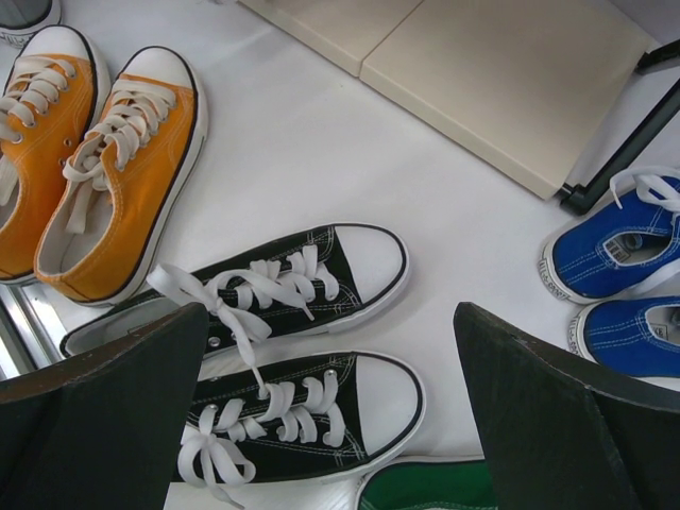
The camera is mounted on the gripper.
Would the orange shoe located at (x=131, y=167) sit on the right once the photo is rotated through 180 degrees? yes
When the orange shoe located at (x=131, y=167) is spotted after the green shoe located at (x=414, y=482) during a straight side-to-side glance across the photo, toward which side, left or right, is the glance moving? left
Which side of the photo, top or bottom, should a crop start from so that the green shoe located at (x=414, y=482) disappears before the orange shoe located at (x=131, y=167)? bottom
